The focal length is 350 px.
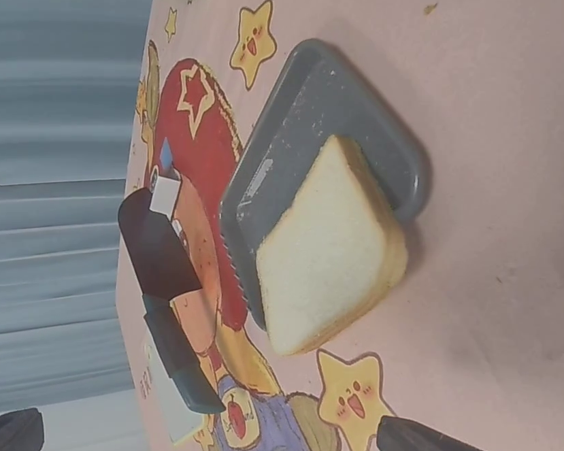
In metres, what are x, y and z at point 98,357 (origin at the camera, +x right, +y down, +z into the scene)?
(-1.395, 1.029, 2.368)

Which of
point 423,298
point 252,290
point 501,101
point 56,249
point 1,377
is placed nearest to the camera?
point 501,101

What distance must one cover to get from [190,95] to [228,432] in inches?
13.63

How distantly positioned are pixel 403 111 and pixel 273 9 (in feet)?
0.403

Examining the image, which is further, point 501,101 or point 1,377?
point 1,377

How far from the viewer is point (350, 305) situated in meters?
0.149

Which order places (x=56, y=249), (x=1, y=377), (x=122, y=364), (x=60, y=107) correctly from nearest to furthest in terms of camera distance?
(x=60, y=107), (x=56, y=249), (x=1, y=377), (x=122, y=364)

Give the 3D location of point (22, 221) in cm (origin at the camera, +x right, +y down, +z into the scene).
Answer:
(-97.4, -2.7, 110.7)

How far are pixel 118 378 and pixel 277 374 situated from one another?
11.046 feet

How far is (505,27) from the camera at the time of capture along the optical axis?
0.348ft

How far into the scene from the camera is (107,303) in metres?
1.823

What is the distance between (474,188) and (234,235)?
6.94 inches

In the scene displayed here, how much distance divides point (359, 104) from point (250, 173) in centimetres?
10.4

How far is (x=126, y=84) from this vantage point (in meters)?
0.992

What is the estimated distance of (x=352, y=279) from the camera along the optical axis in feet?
0.484

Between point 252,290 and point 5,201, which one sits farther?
point 5,201

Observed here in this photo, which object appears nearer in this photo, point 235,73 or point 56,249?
point 235,73

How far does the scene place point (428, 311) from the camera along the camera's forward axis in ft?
0.470

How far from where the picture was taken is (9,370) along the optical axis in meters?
1.959

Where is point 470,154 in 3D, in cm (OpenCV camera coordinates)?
(7.0, -2.6, 12.5)

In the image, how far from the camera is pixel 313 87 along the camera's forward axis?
183 millimetres

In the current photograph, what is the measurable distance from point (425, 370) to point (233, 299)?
182mm

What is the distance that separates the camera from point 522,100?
0.107 metres
